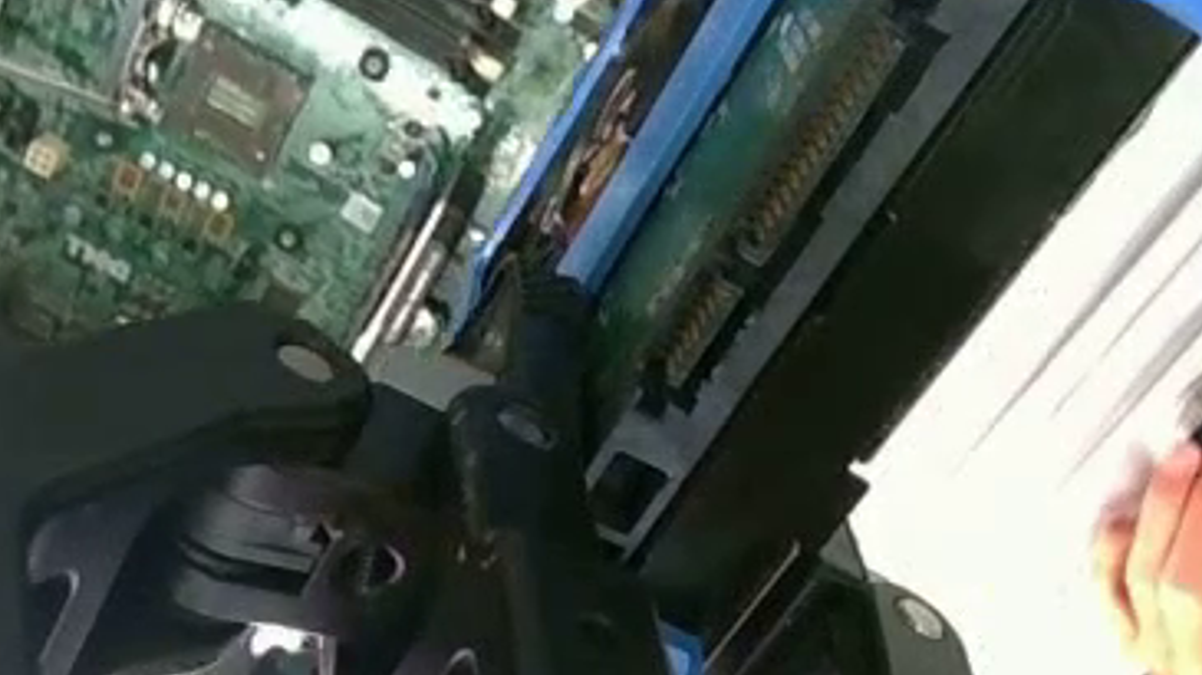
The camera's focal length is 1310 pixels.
The span of the square chip from edge to edge is 4.4 cm.
The square chip appears at a camera distance of 46.6 cm.
